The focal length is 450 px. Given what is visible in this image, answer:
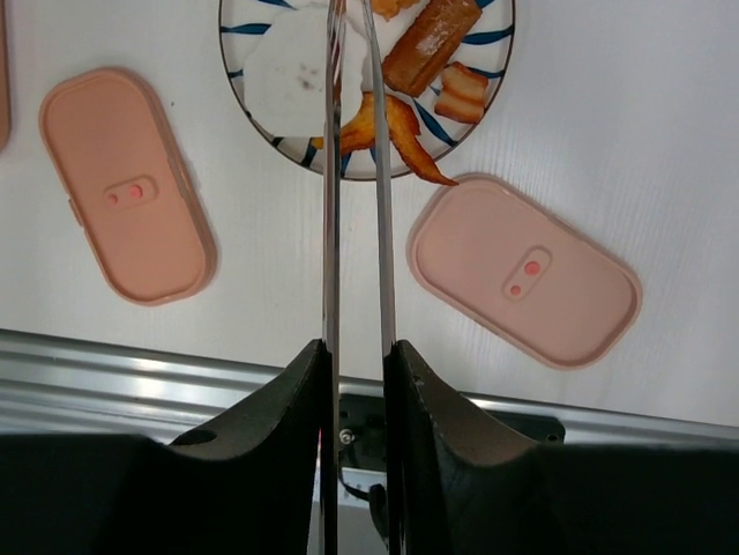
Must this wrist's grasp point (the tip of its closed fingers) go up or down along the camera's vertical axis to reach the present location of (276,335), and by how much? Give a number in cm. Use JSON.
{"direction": "down", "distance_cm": 2.7}

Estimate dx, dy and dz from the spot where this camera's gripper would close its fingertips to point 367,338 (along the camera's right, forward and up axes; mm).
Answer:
(2, 239, -28)

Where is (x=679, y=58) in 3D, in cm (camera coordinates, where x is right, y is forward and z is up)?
(21.5, 31.0, 15.4)

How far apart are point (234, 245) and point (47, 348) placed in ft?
0.702

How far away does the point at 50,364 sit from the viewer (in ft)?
1.384

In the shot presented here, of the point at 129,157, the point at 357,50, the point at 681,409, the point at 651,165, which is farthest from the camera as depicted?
the point at 681,409

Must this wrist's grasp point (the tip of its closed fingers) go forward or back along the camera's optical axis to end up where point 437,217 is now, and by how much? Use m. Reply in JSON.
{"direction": "forward", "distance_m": 0.202}

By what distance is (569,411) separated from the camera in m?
0.390

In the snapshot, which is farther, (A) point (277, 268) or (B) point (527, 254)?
(A) point (277, 268)

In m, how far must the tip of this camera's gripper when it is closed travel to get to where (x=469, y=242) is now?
0.226

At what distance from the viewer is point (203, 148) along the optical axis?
1.164 feet

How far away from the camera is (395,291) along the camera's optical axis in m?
0.374

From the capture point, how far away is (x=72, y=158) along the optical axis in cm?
35.9

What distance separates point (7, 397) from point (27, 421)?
0.030 m

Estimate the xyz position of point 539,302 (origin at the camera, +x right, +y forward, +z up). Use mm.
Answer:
(137, 362, -17)

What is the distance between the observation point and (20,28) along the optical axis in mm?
341

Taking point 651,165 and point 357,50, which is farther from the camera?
point 651,165

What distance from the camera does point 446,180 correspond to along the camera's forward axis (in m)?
0.310

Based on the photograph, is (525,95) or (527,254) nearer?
(525,95)

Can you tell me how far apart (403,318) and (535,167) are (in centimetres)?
15.7

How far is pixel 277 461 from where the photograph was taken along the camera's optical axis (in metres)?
0.065

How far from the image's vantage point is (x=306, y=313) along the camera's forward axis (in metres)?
0.387

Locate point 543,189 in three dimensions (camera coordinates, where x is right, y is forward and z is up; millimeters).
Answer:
(132, 341, 70)

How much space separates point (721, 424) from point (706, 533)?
1.520 feet

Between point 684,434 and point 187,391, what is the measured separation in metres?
0.443

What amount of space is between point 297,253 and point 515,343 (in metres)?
0.194

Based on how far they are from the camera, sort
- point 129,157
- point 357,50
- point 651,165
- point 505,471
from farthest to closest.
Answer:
point 129,157, point 651,165, point 357,50, point 505,471
